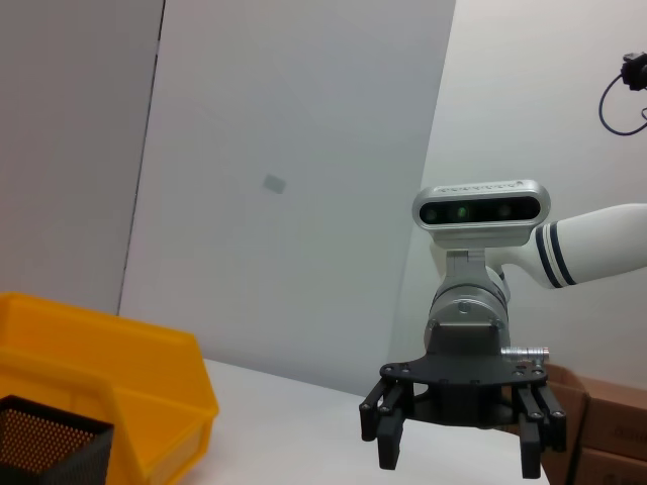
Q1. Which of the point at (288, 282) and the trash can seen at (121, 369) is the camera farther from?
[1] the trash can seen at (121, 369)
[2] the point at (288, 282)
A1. [2]

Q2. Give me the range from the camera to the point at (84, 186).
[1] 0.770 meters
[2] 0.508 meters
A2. [1]

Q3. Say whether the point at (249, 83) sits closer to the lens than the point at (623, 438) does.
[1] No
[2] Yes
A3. [2]

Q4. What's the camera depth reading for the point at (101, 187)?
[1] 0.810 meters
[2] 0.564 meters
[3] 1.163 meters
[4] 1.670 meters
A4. [1]

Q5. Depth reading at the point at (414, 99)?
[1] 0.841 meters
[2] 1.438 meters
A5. [1]

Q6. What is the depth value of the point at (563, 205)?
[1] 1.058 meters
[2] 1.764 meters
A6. [2]

